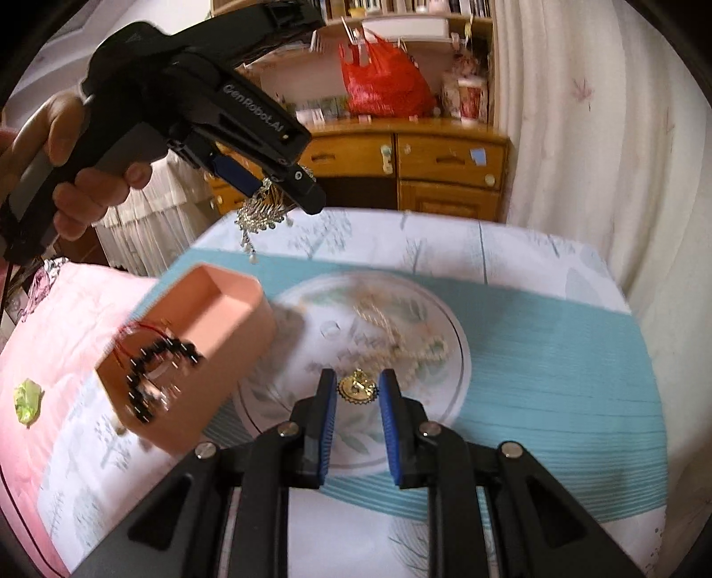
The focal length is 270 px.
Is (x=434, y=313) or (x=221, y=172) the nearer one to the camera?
(x=221, y=172)

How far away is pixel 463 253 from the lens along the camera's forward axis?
30.5 cm

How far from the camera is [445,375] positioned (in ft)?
0.654

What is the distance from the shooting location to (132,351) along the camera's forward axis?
8.19 inches

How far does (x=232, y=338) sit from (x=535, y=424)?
0.240 meters

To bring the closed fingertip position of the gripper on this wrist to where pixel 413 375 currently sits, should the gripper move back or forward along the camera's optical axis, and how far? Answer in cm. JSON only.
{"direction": "forward", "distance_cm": 7.3}

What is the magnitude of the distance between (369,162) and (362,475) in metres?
0.853

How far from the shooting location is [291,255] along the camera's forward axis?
0.336 m

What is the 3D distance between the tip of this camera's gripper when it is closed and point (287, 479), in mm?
71

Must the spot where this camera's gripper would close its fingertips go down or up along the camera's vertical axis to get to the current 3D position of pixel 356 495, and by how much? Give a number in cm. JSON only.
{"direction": "down", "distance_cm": 8.4}

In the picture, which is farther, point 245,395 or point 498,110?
point 498,110

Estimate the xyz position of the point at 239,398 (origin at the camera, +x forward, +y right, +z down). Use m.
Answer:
(0.200, -0.097, 0.076)

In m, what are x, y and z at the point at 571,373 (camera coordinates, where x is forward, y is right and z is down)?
(0.177, 0.185, 0.059)

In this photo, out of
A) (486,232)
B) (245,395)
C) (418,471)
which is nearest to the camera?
(418,471)

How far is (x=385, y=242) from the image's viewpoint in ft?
1.099

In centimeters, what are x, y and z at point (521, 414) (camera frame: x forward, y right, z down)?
(16.4, 12.2, 8.1)

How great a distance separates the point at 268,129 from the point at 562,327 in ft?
0.937

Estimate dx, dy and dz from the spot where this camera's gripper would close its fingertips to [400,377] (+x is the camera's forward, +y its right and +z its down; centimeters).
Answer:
(7.4, 3.2, 1.9)

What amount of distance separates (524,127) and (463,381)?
665 mm

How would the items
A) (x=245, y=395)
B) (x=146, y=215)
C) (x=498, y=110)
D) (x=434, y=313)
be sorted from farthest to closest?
(x=146, y=215) > (x=498, y=110) > (x=434, y=313) > (x=245, y=395)

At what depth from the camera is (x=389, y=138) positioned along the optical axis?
713mm

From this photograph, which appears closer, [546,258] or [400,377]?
[400,377]

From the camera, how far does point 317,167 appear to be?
33.30 inches

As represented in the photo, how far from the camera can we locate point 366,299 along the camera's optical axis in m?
0.267

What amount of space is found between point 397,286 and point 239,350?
164 mm

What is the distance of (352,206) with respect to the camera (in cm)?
92.8

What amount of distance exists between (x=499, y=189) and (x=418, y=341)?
2.413ft
